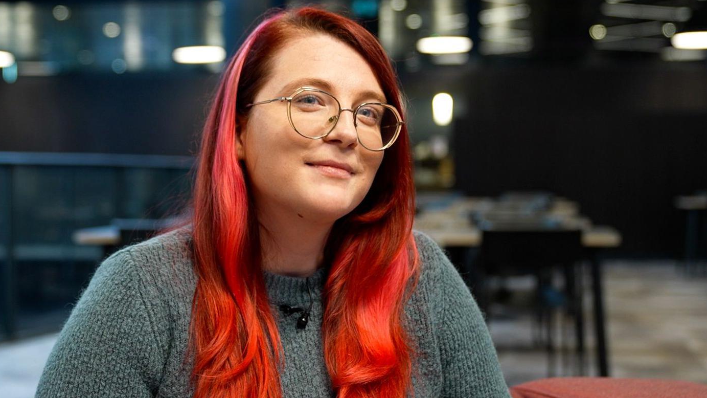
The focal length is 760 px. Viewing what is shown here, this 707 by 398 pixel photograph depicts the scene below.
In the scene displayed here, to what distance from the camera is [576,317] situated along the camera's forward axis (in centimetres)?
388

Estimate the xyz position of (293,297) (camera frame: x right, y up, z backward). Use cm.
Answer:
(-10, -16, -122)

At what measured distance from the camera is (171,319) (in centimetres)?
110

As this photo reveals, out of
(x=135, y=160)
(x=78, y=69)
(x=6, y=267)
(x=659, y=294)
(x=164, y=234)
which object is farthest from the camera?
(x=78, y=69)

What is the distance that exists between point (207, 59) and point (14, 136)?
3.77 m

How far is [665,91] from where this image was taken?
35.1 ft

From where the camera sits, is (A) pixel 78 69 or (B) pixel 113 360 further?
(A) pixel 78 69

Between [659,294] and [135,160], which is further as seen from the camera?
[135,160]

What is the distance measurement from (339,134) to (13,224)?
448 centimetres

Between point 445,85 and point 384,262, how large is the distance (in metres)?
10.0

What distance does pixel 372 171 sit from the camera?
47.8 inches

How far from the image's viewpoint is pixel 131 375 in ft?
3.42

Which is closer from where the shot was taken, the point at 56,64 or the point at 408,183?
the point at 408,183

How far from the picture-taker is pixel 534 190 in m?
10.4

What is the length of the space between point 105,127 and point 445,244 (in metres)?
10.1

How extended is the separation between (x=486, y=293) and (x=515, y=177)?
20.5 ft

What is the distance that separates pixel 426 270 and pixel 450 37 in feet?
26.7

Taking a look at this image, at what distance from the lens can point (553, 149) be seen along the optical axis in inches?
410

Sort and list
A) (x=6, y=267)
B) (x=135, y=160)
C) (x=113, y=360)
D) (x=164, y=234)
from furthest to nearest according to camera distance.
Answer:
(x=135, y=160) > (x=6, y=267) > (x=164, y=234) > (x=113, y=360)

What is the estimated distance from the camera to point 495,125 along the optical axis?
10464 mm

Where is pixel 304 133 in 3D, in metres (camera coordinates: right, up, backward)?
(-0.07, 0.10, -1.13)

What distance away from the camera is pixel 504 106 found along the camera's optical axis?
35.7 ft

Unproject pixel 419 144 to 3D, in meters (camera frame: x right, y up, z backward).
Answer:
(0.96, 0.80, -11.08)
